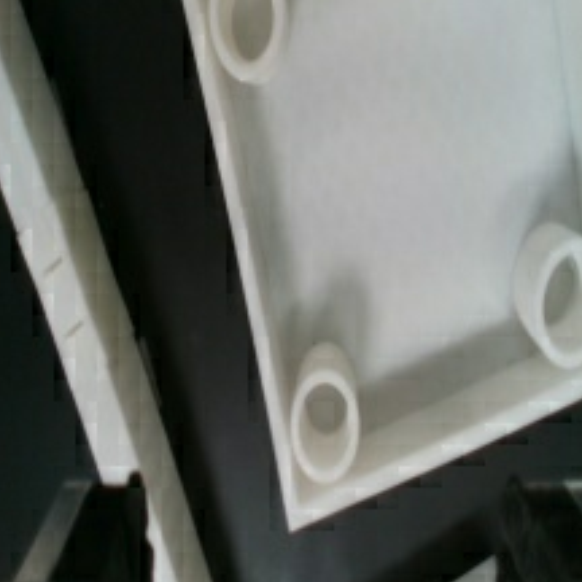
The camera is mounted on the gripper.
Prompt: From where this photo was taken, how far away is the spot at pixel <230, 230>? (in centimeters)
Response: Roughly 21.5 cm

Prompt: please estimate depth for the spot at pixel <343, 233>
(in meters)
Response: Roughly 0.211 m

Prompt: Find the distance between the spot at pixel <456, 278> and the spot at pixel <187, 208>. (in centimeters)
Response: Roughly 13.6 cm

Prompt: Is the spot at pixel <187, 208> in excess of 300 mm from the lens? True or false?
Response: False

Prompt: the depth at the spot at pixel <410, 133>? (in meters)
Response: Roughly 0.203 m

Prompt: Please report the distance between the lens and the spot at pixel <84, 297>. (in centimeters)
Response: Roughly 19.8 cm

